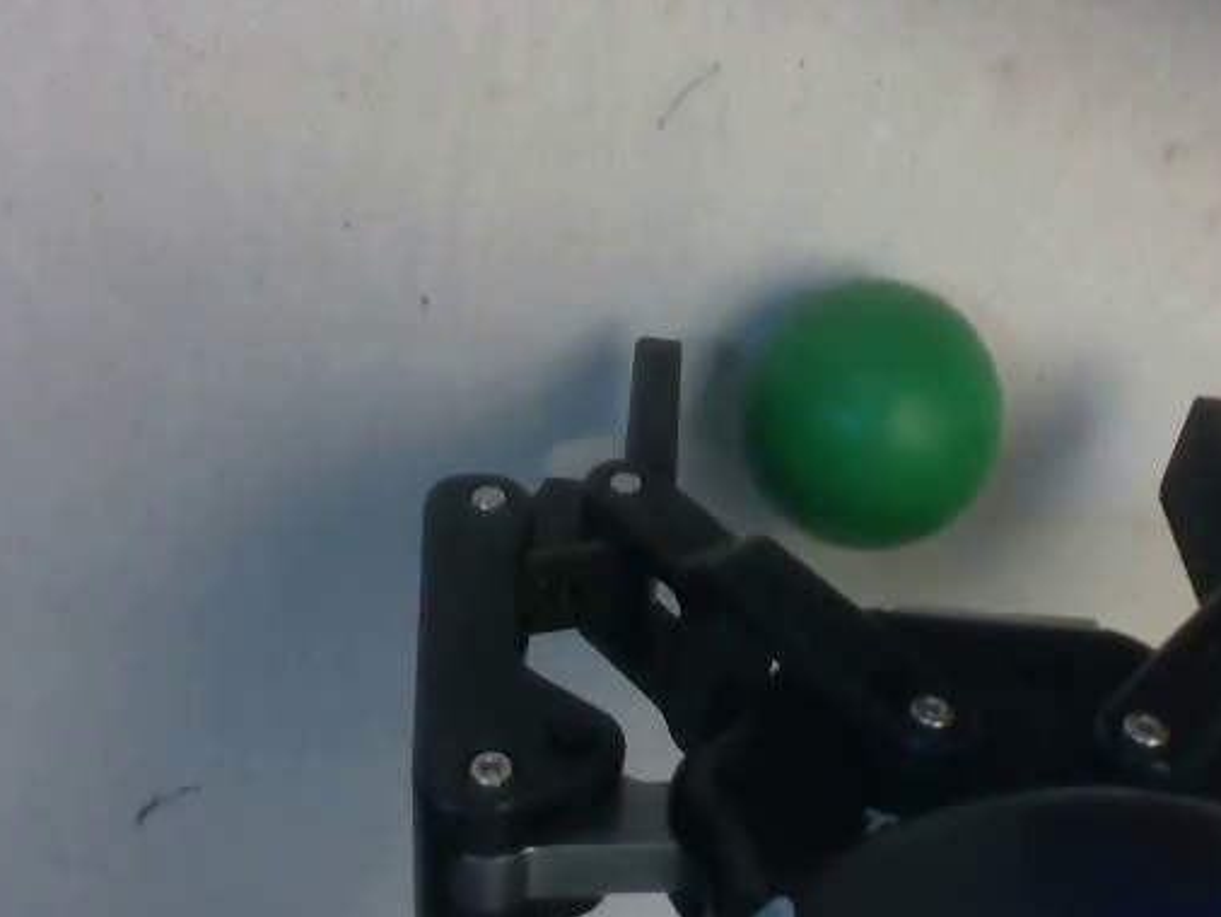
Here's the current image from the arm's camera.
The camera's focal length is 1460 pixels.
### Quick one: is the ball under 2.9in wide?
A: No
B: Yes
B: Yes

